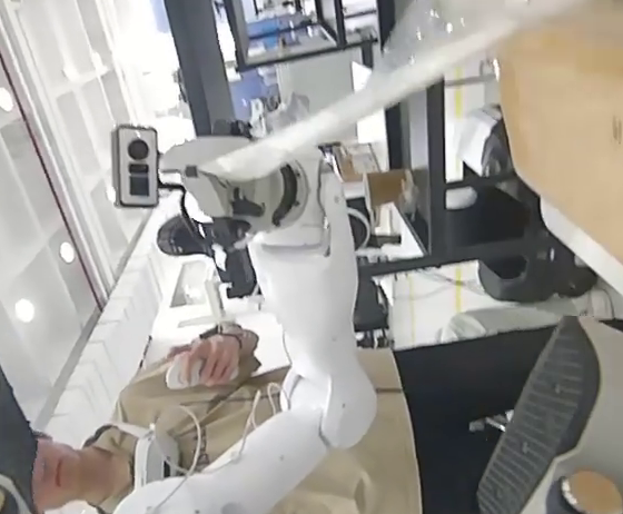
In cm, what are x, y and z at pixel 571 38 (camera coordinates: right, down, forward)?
(12.0, -10.0, 25.4)

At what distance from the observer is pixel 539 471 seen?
8.6 cm

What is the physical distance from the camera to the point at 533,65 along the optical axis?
0.309 meters

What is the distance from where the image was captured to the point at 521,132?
359 millimetres

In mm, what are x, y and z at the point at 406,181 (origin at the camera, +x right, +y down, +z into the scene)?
(176, -135, 1048)

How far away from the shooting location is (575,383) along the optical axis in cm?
9.0

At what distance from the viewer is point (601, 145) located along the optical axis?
0.262 m

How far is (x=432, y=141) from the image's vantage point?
2.718 ft

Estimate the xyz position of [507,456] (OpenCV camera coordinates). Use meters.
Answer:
(0.036, 0.038, 0.099)

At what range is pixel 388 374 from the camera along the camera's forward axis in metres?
1.022

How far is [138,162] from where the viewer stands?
0.436 metres

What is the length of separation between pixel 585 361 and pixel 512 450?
0.072ft

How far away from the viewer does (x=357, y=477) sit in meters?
0.921
